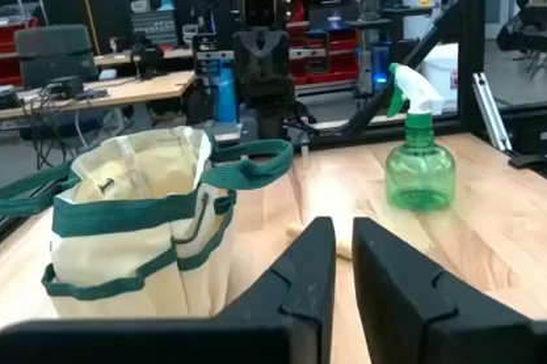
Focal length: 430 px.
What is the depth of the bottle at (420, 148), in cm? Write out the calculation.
Real span ≈ 16.1 cm
Edges: (420, 75), (420, 210)
Span in pixels = 210 − 75 = 135 px
Distance = focal length × real span ÷ span in pixels = 430 × 16.1 ÷ 135 = 51.3 cm
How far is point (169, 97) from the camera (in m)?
1.950
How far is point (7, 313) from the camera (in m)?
0.403
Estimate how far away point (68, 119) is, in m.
2.565
